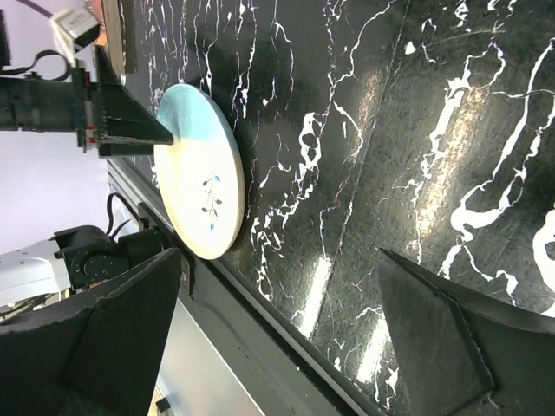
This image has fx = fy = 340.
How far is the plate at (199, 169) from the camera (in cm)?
38.2
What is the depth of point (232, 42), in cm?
31.2
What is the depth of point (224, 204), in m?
0.371
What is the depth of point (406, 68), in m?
0.194
